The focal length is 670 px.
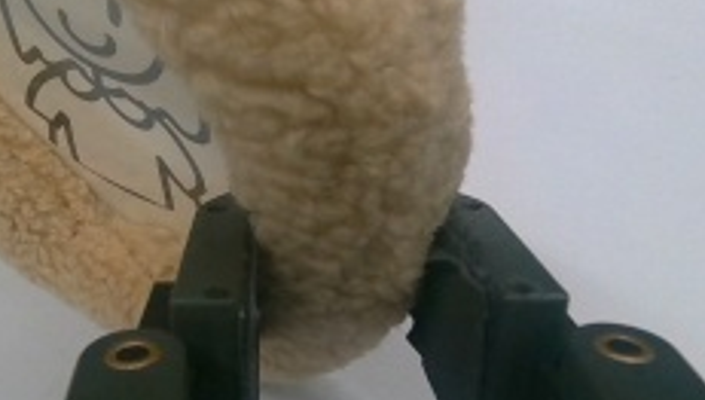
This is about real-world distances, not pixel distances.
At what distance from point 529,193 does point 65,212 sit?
13.0 cm

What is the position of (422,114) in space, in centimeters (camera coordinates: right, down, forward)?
(0.8, -1.0, 7.8)

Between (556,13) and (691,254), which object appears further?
(556,13)

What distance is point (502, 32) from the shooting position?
24.1 centimetres

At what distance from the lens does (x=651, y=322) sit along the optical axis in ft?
0.60

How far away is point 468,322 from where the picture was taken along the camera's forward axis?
0.08m

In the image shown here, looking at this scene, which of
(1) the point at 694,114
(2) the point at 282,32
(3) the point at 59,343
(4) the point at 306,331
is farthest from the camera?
(1) the point at 694,114

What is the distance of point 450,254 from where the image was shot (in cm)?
8.8

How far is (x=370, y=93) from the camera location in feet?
0.24

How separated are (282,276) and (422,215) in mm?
21

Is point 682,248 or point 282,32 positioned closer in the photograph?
point 282,32

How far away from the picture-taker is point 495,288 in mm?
78

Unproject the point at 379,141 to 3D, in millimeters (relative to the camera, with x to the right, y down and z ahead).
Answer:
(3, -7, 78)

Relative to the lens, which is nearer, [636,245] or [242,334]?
[242,334]

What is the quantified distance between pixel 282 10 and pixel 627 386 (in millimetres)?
51

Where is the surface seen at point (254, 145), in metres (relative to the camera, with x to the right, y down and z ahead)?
(-0.012, -0.007, 0.079)

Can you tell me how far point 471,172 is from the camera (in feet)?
0.67

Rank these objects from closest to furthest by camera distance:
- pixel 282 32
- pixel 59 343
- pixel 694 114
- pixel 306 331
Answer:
pixel 282 32 → pixel 306 331 → pixel 59 343 → pixel 694 114

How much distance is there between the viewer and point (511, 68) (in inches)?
9.09

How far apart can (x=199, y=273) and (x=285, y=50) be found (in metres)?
0.03

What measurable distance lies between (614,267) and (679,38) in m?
0.11

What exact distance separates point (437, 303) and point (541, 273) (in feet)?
0.05

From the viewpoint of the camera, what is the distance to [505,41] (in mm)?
238
